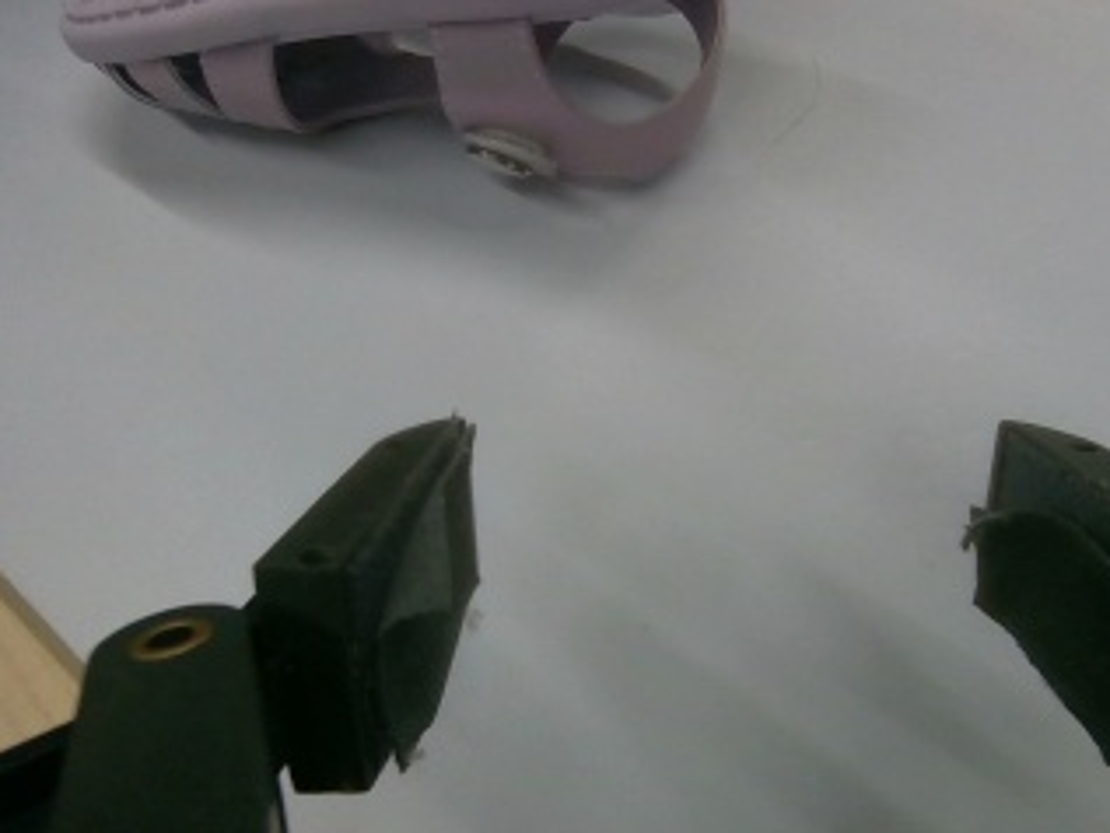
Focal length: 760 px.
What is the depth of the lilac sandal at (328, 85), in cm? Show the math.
Actual size ≈ 14.3 cm
Edge pixels: (120, 85), (712, 85)
Size in pixels = 712 - 120 = 592 px
Distance from the camera = focal length · actual size / size in pixels = 760 · 14.3 / 592 = 18.4 cm
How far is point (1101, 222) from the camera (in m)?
0.180
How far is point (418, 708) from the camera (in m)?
0.077
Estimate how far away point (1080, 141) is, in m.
0.197
